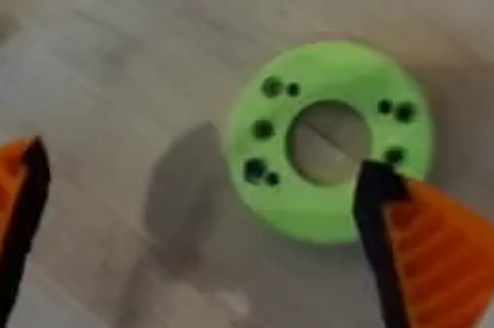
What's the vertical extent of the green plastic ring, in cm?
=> 2.1 cm
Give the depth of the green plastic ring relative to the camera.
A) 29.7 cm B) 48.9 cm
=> A
